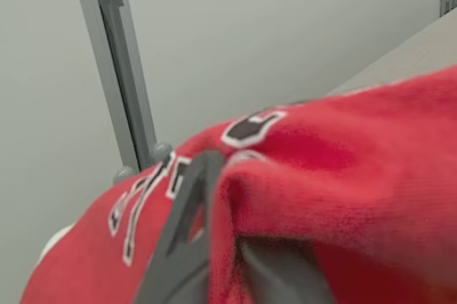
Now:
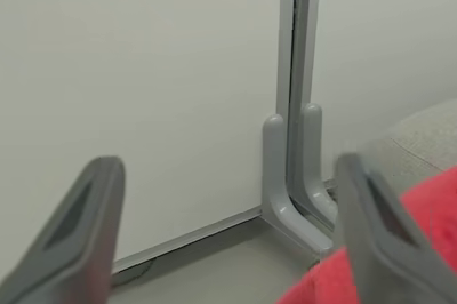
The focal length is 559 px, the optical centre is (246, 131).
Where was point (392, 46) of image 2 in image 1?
[226, 62]
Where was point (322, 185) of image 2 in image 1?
hidden
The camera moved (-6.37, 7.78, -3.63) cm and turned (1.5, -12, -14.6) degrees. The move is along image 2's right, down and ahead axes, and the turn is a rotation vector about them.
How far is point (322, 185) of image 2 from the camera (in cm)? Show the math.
Same point in image 1: hidden, so can't triangulate
Estimated depth ≈ 98.2 cm
